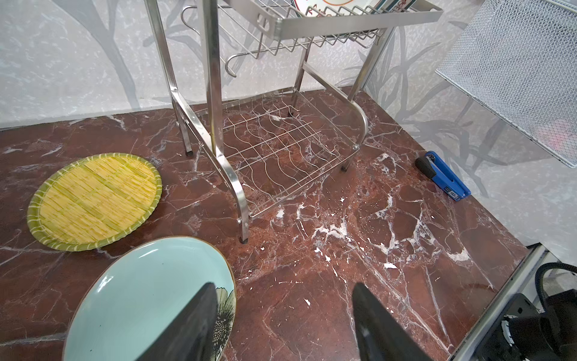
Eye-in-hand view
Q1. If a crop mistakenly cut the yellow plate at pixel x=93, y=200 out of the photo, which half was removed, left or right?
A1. left

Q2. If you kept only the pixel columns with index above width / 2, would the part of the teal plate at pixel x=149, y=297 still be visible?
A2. no

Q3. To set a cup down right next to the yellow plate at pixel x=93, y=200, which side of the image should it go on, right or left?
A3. left

